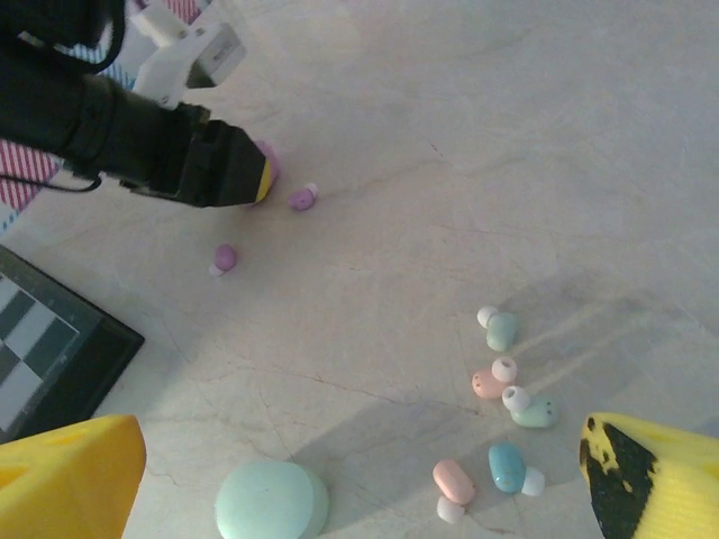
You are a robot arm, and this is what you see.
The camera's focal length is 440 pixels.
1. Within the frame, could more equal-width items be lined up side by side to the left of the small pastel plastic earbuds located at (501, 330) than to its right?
yes
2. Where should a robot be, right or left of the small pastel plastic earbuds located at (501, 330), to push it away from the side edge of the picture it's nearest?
right
